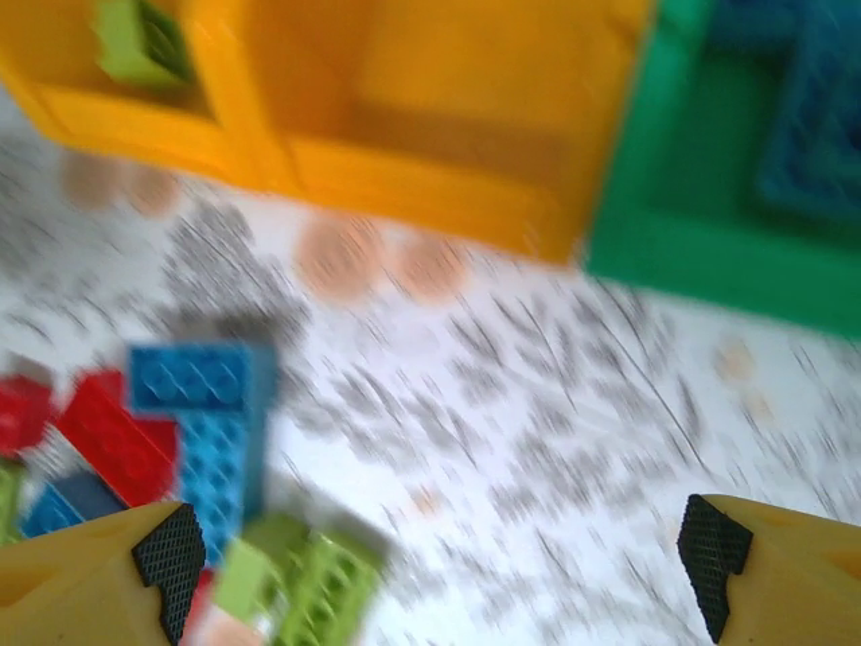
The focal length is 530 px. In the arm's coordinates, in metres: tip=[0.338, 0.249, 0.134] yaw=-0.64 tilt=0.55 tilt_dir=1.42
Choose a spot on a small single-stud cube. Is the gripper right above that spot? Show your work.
Small single-stud cube: pixel (144, 54)
Spot straight below the gripper: (520, 422)
Offset right in the picture ≈ -0.149 m
Offset up in the picture ≈ 0.155 m
Picture right, in the arm's axes = (cos(yaw), sin(yaw)) = (cos(-0.64), sin(-0.64)) = (0.802, -0.597)
Picture up, in the arm's axes = (-sin(yaw), cos(yaw)) = (0.597, 0.802)
Move = offset right × picture right + offset up × picture up = -0.149 × (0.802, -0.597) + 0.155 × (0.597, 0.802) = (-0.027, 0.213) m
Target = tip + move = (0.338, 0.249) + (-0.027, 0.213) = (0.311, 0.462) m
Distance to move = √((-0.027)² + 0.213²) = 0.215 m
Lined up (within 0.02 m)? 0.215 ≥ 0.02, so no
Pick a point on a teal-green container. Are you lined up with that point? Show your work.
Teal-green container: pixel (686, 228)
Spot straight below the gripper: (520, 422)
Offset right in the picture ≈ 0.054 m
Offset up in the picture ≈ 0.064 m
Picture right, in the arm's axes = (cos(yaw), sin(yaw)) = (cos(-0.64), sin(-0.64)) = (0.802, -0.597)
Picture up, in the arm's axes = (-sin(yaw), cos(yaw)) = (0.597, 0.802)
Move = offset right × picture right + offset up × picture up = 0.054 × (0.802, -0.597) + 0.064 × (0.597, 0.802) = (0.082, 0.019) m
Target = tip + move = (0.338, 0.249) + (0.082, 0.019) = (0.420, 0.268) m
Distance to move = √(0.082² + 0.019²) = 0.084 m
Lined up (within 0.02 m)? 0.084 ≥ 0.02, so no
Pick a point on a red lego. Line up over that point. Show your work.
Red lego: pixel (129, 450)
Spot straight below the gripper: (520, 422)
Offset right in the picture ≈ -0.173 m
Offset up in the picture ≈ -0.014 m
Picture right, in the arm's axes = (cos(yaw), sin(yaw)) = (cos(-0.64), sin(-0.64)) = (0.802, -0.597)
Picture up, in the arm's axes = (-sin(yaw), cos(yaw)) = (0.597, 0.802)
Move = offset right × picture right + offset up × picture up = -0.173 × (0.802, -0.597) + (-0.014) × (0.597, 0.802) = (-0.147, 0.092) m
Target = tip + move = (0.338, 0.249) + (-0.147, 0.092) = (0.191, 0.341) m
Distance to move = √((-0.147)² + 0.092²) = 0.173 m
Lined up before the move (within 0.02 m)? 0.173 ≥ 0.02, so no
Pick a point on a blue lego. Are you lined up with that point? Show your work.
Blue lego: pixel (217, 377)
Spot straight below the gripper: (520, 422)
Offset right in the picture ≈ -0.125 m
Offset up in the picture ≈ 0.019 m
Picture right, in the arm's axes = (cos(yaw), sin(yaw)) = (cos(-0.64), sin(-0.64)) = (0.802, -0.597)
Picture up, in the arm's axes = (-sin(yaw), cos(yaw)) = (0.597, 0.802)
Move = offset right × picture right + offset up × picture up = -0.125 × (0.802, -0.597) + 0.019 × (0.597, 0.802) = (-0.089, 0.090) m
Target = tip + move = (0.338, 0.249) + (-0.089, 0.090) = (0.249, 0.339) m
Distance to move = √((-0.089)² + 0.090²) = 0.127 m
Lined up (within 0.02 m)? 0.127 ≥ 0.02, so no
